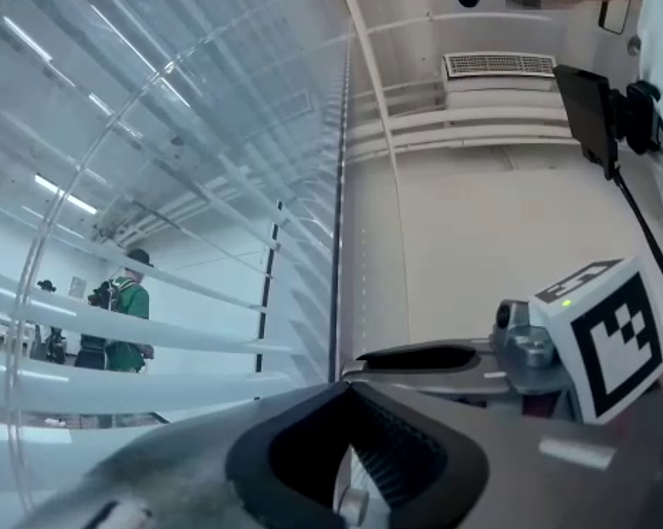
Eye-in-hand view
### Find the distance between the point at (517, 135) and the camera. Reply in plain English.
Approximately 1.19 meters.

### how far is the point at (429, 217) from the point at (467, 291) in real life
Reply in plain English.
0.61 meters or so.

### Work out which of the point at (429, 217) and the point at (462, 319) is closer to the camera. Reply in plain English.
The point at (462, 319), it seems.

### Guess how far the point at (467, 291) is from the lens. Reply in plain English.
That's 1.24 meters.

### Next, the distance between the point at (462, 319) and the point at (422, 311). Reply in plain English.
They're about 0.26 meters apart.

